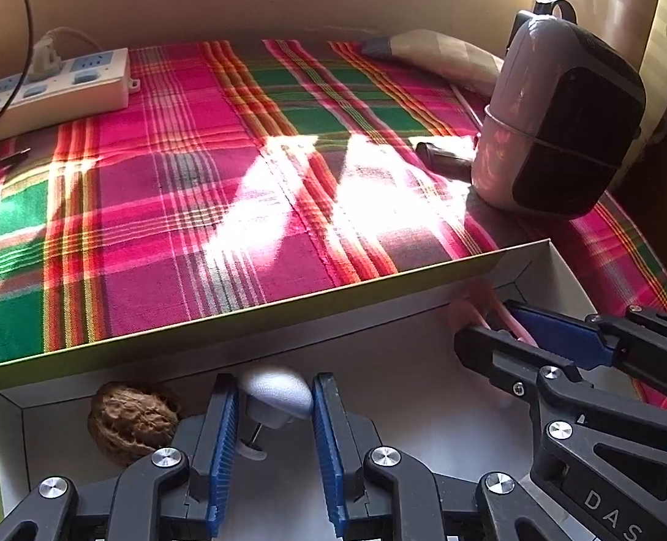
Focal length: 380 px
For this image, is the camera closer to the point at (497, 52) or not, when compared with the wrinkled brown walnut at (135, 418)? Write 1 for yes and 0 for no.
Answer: 0
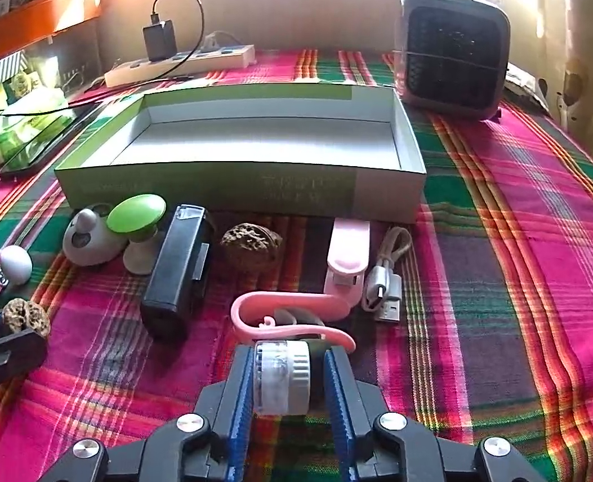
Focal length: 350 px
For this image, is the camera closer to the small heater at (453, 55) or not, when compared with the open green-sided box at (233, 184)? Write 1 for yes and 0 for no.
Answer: 0
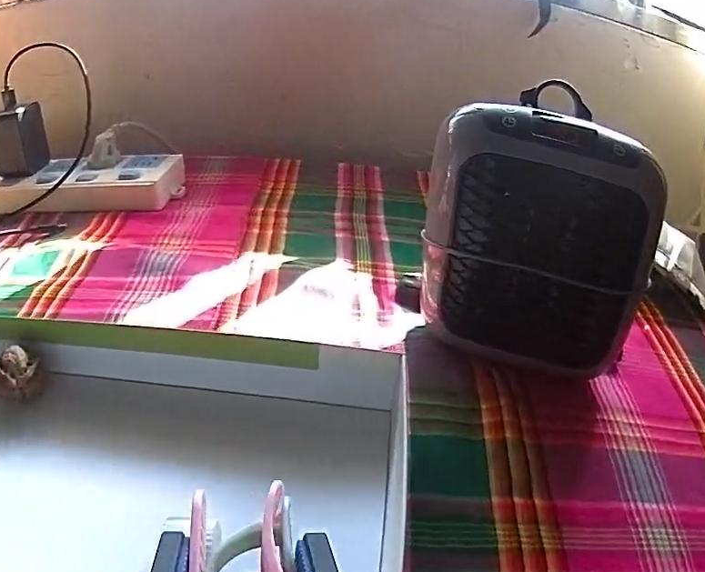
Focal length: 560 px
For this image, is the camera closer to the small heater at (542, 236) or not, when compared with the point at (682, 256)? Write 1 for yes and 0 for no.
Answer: 1
